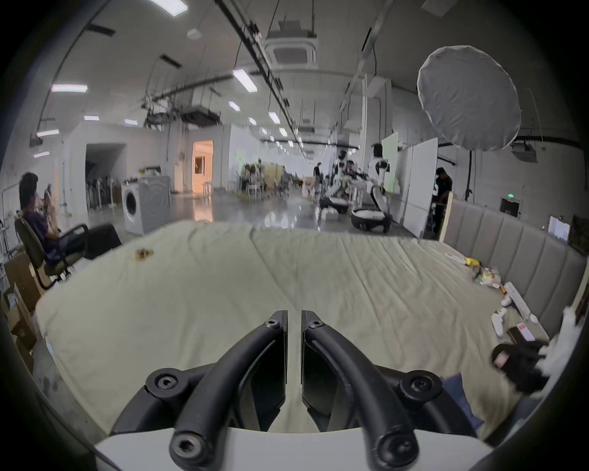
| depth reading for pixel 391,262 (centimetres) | 69 |
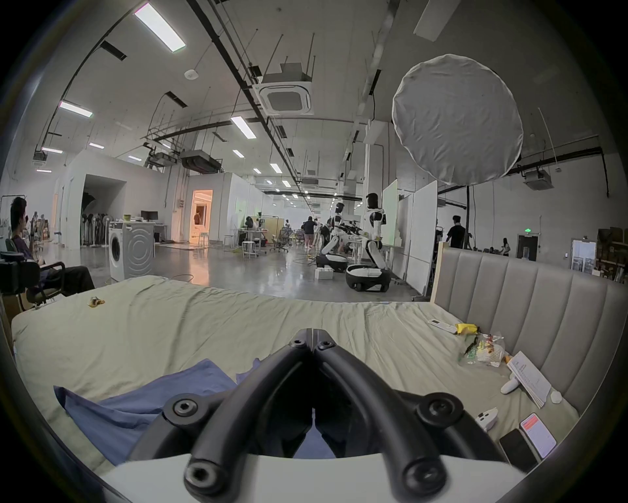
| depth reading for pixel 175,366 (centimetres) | 33 |
